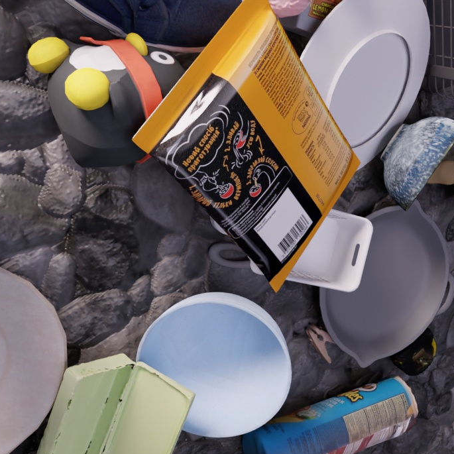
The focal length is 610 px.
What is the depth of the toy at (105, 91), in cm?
47.6
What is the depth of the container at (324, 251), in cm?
63.3
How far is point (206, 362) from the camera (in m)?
0.573
